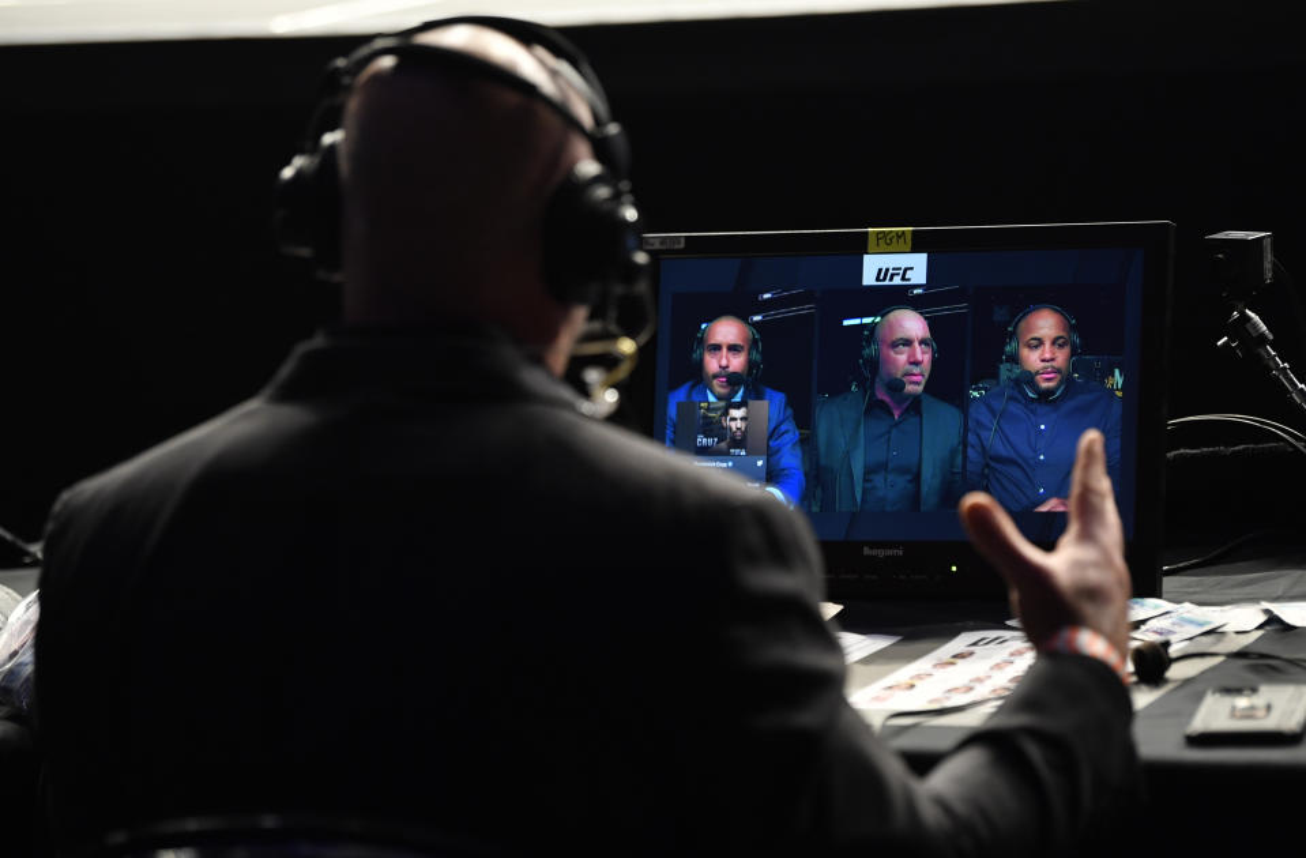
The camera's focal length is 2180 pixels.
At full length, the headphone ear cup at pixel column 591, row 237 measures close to 0.09 metres.
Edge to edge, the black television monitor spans 0.49 metres.
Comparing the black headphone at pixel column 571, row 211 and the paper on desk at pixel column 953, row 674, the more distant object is the paper on desk.
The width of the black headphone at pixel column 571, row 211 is 0.21 metres.
